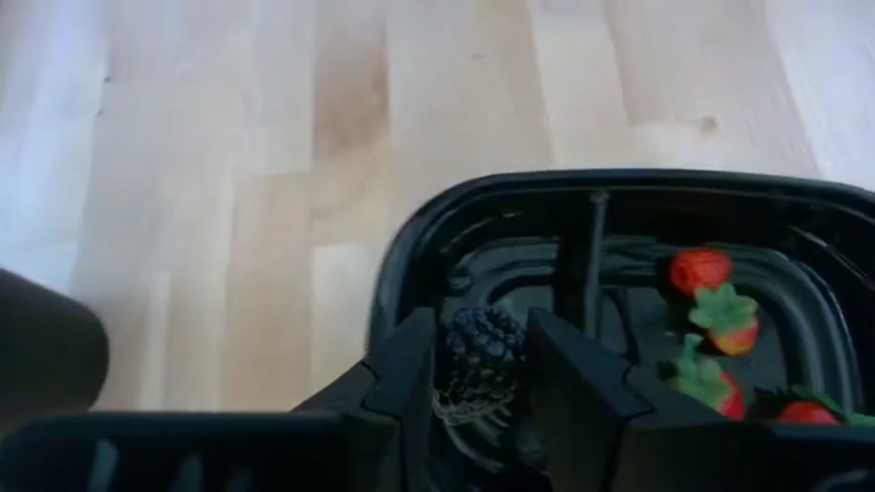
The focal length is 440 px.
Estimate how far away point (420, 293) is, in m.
0.200
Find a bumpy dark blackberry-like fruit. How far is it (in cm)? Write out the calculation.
Location: (481, 335)
Opposite edges: (476, 417), (483, 308)
Size in the image = √((483 - 476)² + (417 - 308)²) = 109 px
True size ≈ 2.5 cm
Depth = focal length × true size / size in the image = 440 × 2.5 / 109 = 10.1 cm
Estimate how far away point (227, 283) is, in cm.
24.2
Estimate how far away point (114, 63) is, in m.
0.290
